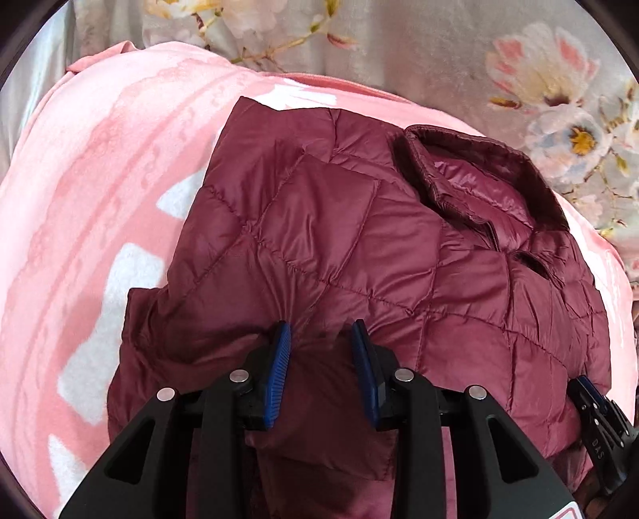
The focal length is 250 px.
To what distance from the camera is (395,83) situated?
28.3 centimetres

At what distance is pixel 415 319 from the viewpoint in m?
0.13

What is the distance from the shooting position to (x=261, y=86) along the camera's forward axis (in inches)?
9.54

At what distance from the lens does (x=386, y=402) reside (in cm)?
6.8

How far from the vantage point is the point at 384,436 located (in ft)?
0.31

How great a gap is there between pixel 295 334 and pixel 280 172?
10.3 centimetres

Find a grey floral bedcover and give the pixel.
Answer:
(438,52)

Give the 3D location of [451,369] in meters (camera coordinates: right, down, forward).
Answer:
(0.068, 0.053, 0.107)

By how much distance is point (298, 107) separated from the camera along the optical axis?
23.8 cm

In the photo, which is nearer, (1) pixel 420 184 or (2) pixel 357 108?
(1) pixel 420 184

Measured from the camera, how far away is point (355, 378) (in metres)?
0.11

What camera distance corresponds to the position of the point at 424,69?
0.784 feet

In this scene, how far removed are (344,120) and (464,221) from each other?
0.14 meters

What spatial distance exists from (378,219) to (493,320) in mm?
100

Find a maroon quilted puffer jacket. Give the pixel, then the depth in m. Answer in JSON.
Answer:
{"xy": [360, 255], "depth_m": 0.140}

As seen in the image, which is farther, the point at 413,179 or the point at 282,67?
the point at 282,67

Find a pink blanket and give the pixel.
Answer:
(80, 192)

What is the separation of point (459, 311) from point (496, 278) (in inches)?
1.84

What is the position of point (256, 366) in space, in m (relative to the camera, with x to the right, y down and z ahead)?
(-0.023, 0.036, 0.083)

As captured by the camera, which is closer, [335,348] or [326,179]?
[335,348]
